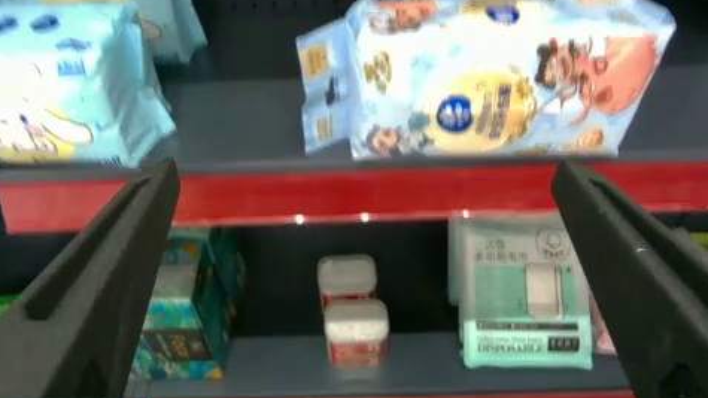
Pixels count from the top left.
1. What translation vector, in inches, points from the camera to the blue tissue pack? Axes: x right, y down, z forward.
[3.0, -3.3, 13.1]
